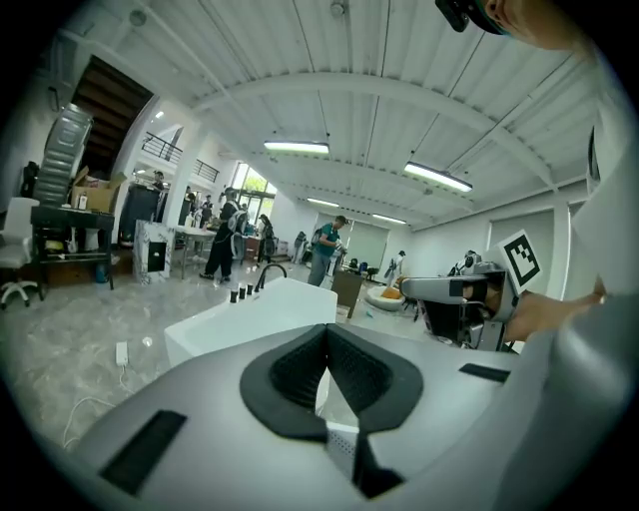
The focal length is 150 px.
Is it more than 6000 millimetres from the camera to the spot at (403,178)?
no
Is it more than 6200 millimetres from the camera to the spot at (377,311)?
no
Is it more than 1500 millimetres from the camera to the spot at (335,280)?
yes
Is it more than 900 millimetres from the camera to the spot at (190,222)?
yes
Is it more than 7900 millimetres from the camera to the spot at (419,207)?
no
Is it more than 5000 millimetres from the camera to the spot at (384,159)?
no
